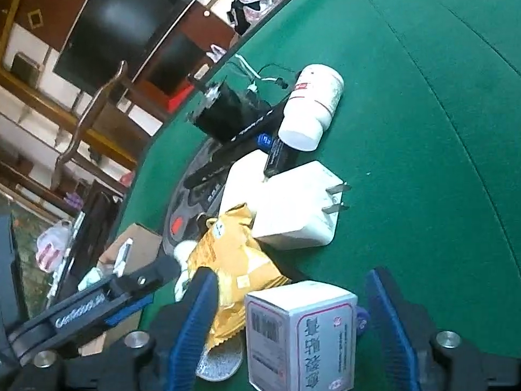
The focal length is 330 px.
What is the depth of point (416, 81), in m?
0.192
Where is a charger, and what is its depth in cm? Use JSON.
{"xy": [300, 210], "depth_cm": 17.4}
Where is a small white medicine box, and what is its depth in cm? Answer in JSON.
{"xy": [303, 345], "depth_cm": 10.6}
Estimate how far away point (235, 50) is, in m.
0.621
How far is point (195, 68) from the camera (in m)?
2.243
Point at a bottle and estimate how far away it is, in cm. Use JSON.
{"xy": [311, 102], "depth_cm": 21.6}
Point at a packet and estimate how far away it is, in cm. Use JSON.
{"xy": [238, 264], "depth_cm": 16.7}
